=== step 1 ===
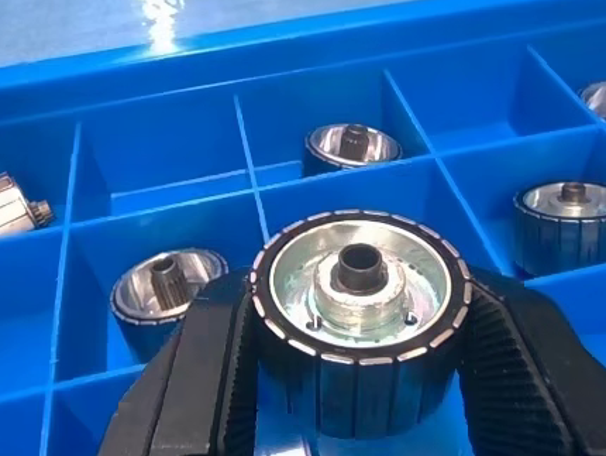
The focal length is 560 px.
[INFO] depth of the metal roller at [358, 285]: 8.4 cm.
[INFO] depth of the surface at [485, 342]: 8.1 cm.
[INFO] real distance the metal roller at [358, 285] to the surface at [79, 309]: 10.0 cm.
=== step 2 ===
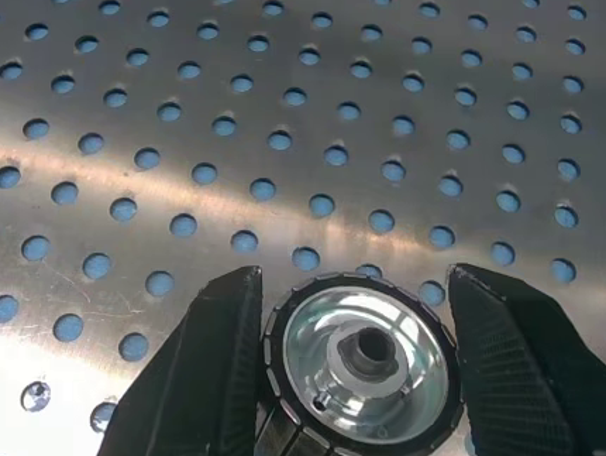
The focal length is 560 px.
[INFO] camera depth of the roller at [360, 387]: 9.6 cm.
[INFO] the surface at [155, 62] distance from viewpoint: 18.7 cm.
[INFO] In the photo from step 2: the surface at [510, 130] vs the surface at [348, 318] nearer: The surface at [348, 318].
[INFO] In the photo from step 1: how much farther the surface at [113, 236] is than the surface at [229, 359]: 9.2 cm.
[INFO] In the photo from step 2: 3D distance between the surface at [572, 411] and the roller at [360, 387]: 4.0 cm.
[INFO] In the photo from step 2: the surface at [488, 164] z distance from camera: 18.3 cm.
